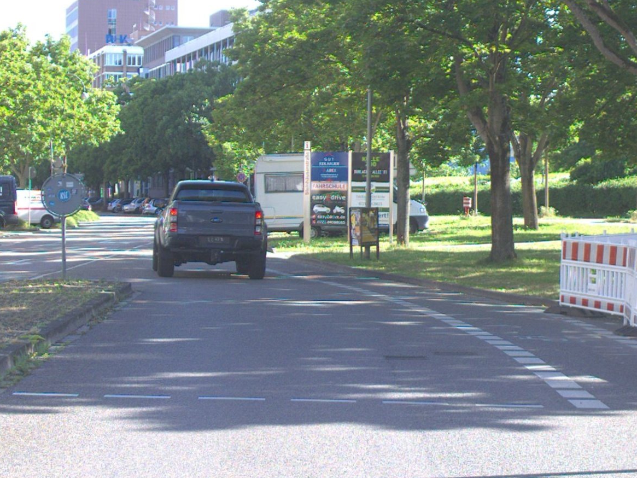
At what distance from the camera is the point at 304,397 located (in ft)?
45.8

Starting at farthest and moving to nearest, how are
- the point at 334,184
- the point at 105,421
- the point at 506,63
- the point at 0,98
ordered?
1. the point at 0,98
2. the point at 334,184
3. the point at 506,63
4. the point at 105,421

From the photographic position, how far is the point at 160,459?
10.9 m

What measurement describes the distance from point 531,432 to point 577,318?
1139 centimetres

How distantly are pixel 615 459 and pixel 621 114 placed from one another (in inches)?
1540

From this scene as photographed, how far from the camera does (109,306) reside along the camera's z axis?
23.0 m

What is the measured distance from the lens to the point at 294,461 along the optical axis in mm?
10765

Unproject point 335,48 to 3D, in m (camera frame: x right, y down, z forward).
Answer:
(0.46, -4.91, 48.61)

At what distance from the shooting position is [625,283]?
2624 centimetres

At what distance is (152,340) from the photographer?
18.9 m

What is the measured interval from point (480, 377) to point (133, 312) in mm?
7348

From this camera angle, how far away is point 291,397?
551 inches

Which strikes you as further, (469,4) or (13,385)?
(469,4)

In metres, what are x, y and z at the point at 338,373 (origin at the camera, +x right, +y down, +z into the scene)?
(0.16, 1.12, 15.77)

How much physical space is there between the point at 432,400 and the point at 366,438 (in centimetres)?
227

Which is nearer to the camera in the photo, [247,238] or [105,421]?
[105,421]

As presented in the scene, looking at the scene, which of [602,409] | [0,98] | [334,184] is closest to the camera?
[602,409]

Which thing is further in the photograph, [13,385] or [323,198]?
[323,198]

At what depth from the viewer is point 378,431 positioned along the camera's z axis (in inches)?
482

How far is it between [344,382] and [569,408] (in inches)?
92.9

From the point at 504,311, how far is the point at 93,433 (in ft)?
44.5

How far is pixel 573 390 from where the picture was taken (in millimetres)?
14930

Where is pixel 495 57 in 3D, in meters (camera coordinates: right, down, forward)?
(3.57, -3.64, 37.80)
